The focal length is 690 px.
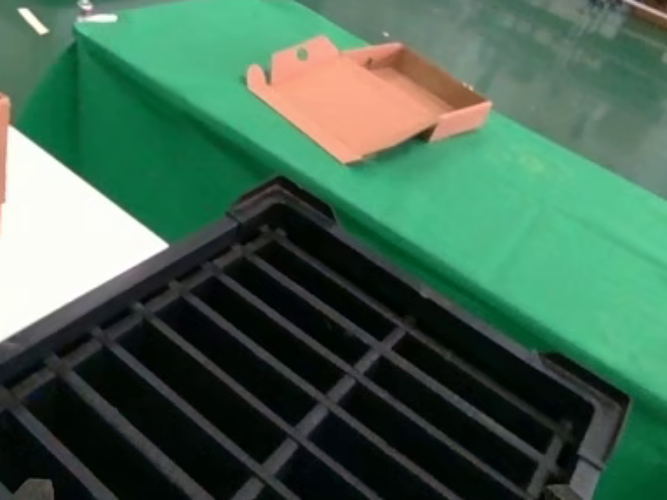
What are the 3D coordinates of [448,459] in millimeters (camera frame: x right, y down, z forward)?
(78, 144, 494)

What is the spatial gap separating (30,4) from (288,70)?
2.16 metres

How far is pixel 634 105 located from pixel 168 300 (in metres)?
4.33

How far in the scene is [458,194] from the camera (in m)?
1.10

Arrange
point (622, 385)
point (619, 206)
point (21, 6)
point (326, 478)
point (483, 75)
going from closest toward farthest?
point (326, 478)
point (622, 385)
point (619, 206)
point (21, 6)
point (483, 75)

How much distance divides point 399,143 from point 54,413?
84.6cm

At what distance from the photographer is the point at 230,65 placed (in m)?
1.20

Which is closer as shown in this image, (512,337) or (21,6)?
(512,337)

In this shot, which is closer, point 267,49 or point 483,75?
point 267,49

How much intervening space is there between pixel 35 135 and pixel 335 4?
306.4 cm

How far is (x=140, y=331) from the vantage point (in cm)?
48.1

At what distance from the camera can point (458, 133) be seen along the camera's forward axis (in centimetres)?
128.5

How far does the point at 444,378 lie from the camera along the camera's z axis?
1.820 ft

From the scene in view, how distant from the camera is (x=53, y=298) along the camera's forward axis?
622mm

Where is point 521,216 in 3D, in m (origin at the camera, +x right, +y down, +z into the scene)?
(0.294, -0.054, 1.116)

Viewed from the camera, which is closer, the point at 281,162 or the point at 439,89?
the point at 281,162

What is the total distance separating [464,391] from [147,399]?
24.7 centimetres

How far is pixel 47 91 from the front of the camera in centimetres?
123.4

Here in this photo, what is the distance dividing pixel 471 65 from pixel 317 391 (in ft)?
12.13

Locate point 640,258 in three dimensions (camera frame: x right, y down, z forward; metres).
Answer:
(0.485, 0.012, 1.146)

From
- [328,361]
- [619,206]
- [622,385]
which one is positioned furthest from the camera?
[619,206]

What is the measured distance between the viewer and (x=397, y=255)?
967 millimetres

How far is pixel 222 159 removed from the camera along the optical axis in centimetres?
106.0
